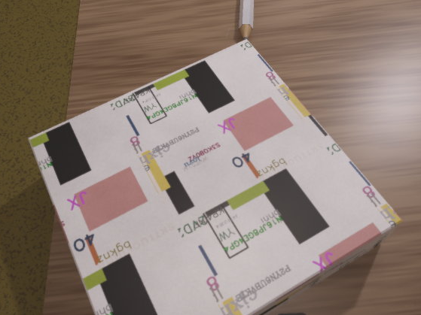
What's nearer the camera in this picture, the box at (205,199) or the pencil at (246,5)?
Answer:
box
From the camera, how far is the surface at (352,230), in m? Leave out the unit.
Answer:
0.171
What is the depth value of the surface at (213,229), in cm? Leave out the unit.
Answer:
17.6
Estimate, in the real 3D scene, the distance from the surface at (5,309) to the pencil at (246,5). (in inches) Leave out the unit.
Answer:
9.1
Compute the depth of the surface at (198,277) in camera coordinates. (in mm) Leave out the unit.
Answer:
166
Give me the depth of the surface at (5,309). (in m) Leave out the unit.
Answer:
0.198
